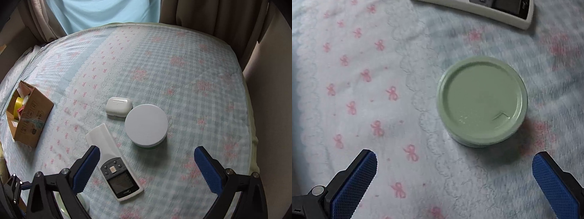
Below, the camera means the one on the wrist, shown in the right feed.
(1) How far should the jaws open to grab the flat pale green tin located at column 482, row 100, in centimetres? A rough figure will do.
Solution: It measures about 7 cm.
